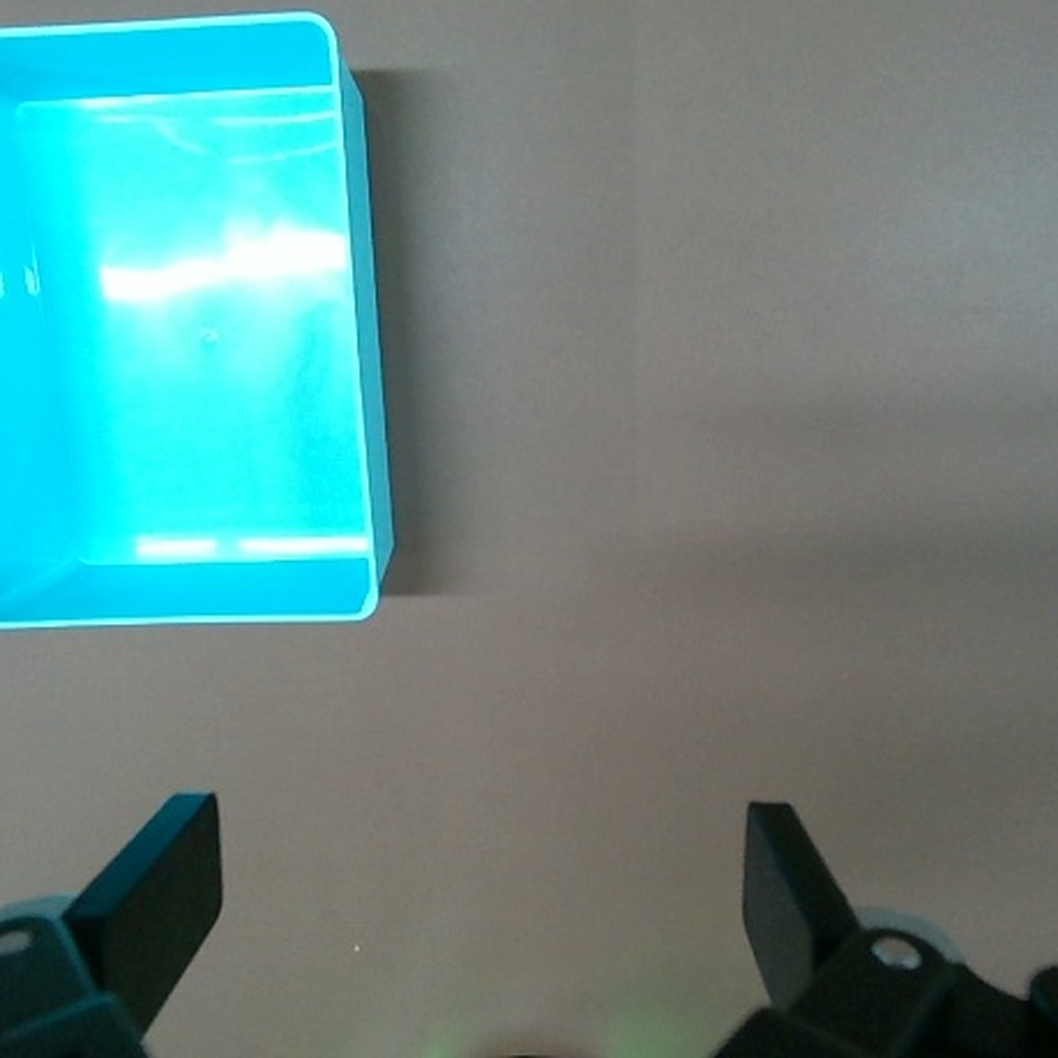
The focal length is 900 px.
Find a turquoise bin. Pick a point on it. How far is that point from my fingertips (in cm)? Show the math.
Where the fingertips would meet: at (483, 852), depth ≈ 16.4 cm
Turquoise bin: at (134, 199), depth ≈ 56.2 cm
Ahead = object depth - fingertip depth = 56.2 - 16.4 = 39.8 cm
Right of the fingertips ≈ -24.6 cm
Down from the fingertips ≈ -26.2 cm
Straight-line distance = √(ahead² + right² + down²) = √(39.8² + (-24.6)² + (-26.2)²) = 53.6 cm
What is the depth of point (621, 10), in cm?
53.1
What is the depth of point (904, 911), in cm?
65.6
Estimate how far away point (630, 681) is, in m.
0.623
